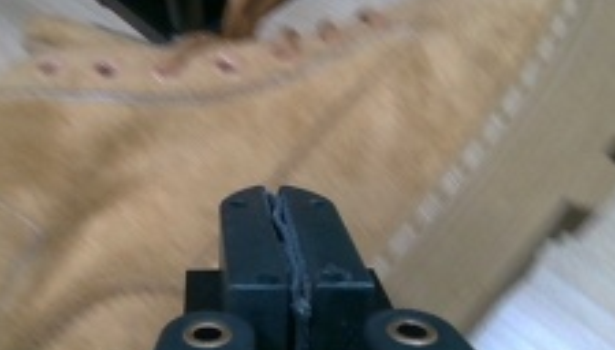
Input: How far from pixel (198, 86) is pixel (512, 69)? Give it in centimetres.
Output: 7.7cm
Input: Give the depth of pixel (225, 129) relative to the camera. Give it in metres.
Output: 0.146m
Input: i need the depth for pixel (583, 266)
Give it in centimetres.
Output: 23.7cm
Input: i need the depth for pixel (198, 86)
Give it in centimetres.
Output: 15.6cm
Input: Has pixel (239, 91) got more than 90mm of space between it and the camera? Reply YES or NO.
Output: YES
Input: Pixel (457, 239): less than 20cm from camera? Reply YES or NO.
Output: YES
